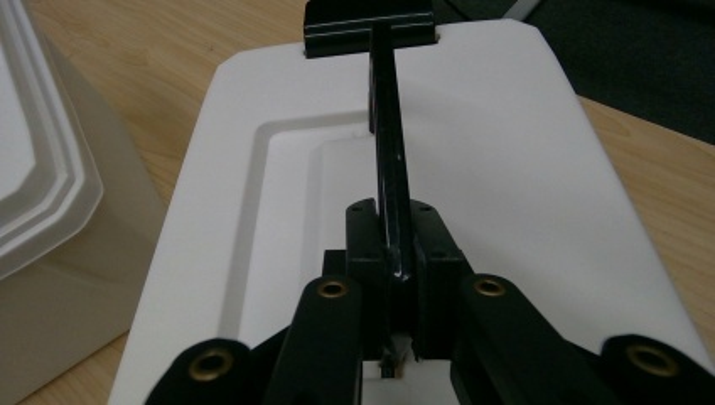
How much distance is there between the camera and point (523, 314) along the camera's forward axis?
0.203ft

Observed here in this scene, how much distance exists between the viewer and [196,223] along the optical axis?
15.4 centimetres

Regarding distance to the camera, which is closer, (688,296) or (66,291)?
(66,291)

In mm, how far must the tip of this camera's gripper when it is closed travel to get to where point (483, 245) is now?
40

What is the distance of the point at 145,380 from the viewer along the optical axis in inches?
4.08

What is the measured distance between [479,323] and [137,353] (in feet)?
0.34

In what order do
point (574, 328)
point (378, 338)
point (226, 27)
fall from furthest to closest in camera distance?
point (226, 27) > point (574, 328) > point (378, 338)

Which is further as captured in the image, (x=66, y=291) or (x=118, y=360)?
(x=118, y=360)

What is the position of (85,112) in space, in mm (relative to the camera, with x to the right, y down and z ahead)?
(-177, -59, 237)

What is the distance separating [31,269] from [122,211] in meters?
0.04

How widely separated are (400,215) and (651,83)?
1507mm

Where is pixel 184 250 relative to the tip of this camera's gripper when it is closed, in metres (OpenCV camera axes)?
(-0.077, 0.013, 0.032)

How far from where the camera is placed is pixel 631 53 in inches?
49.48

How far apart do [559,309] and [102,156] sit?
244 mm

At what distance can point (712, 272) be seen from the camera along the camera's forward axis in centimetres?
23.0

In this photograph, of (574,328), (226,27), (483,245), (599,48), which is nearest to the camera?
(574,328)

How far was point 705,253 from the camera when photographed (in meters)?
0.24

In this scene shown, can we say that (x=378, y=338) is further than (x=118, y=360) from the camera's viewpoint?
No

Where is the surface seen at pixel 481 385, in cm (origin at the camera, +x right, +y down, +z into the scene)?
(2.3, 3.3, 6.6)

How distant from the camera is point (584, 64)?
49.37 inches

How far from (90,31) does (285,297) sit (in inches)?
19.12

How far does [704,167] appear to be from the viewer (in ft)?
0.87

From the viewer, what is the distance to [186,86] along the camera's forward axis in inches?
14.56

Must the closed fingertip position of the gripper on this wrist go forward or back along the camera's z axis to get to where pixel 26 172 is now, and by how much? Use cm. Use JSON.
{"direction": "forward", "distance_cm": 3.3}

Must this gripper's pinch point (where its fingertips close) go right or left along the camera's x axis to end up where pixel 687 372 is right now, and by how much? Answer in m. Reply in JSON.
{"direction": "right", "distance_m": 0.039}

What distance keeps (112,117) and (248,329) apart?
28.0 centimetres

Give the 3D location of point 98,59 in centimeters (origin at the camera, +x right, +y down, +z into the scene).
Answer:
(-28.8, -15.9, 40.6)
